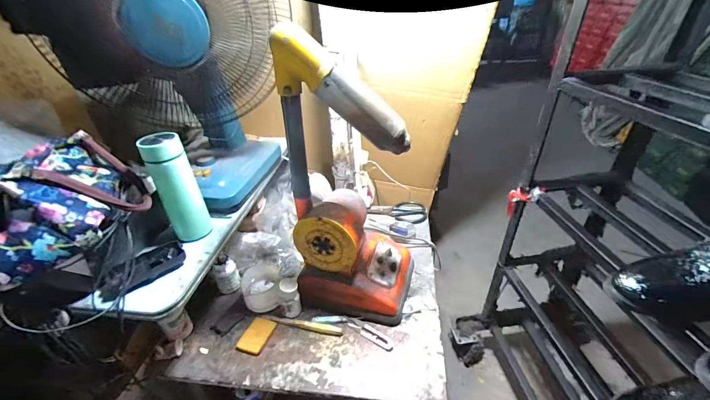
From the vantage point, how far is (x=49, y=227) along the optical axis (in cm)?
38.4

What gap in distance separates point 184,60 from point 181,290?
39.6cm

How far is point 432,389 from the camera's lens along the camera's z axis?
1.777 feet

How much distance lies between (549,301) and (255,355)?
32.60 inches

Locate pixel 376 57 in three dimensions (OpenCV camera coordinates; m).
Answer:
(0.055, -0.365, 0.802)

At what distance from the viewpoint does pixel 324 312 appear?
67.7cm

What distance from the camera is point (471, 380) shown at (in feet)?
2.98

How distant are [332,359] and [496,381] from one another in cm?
59.8

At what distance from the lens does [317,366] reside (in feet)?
1.90

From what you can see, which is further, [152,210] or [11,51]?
[11,51]

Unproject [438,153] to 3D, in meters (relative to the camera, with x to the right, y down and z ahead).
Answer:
(0.255, -0.144, 0.957)

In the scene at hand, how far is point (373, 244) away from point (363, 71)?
1.468 ft

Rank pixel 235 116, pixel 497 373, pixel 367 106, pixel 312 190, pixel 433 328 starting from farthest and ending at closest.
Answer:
pixel 497 373, pixel 312 190, pixel 235 116, pixel 433 328, pixel 367 106

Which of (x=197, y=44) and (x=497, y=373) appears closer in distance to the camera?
(x=197, y=44)

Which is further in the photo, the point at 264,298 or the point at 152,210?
the point at 264,298

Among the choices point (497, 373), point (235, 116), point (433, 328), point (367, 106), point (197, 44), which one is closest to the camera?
point (367, 106)

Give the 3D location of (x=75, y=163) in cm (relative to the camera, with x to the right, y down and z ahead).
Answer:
(-45.1, -5.9, 50.5)

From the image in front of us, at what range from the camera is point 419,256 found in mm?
784

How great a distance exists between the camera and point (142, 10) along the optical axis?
0.48 metres

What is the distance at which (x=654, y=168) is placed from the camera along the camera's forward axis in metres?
1.70

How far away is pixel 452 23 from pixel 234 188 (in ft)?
2.10

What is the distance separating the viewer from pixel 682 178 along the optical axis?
1577mm

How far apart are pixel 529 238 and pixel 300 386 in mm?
1250
